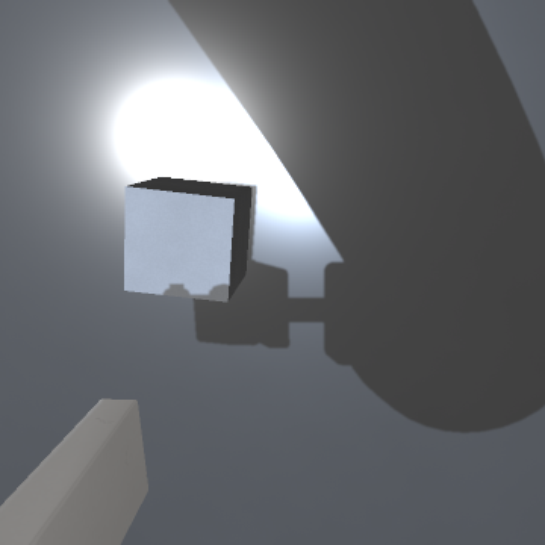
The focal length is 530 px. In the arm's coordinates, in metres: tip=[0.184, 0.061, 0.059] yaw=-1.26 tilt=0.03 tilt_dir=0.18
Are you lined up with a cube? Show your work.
Cube: at (186, 238)
Spot straight below the gripper: (366, 289)
Offset right in the picture ≈ -0.061 m
Offset up in the picture ≈ 0.028 m
Picture right, in the arm's axes = (cos(yaw), sin(yaw)) = (cos(-1.26), sin(-1.26)) = (0.306, -0.952)
Picture up, in the arm's axes = (-sin(yaw), cos(yaw)) = (0.952, 0.306)
Move = offset right × picture right + offset up × picture up = -0.061 × (0.306, -0.952) + 0.028 × (0.952, 0.306) = (0.008, 0.067) m
New position = tip + move = (0.184, 0.061) + (0.008, 0.067) = (0.192, 0.128) m
Length of the move = √(0.008² + 0.067²) = 0.067 m
Lined up (within 0.02 m)? 0.067 ≥ 0.02, so no
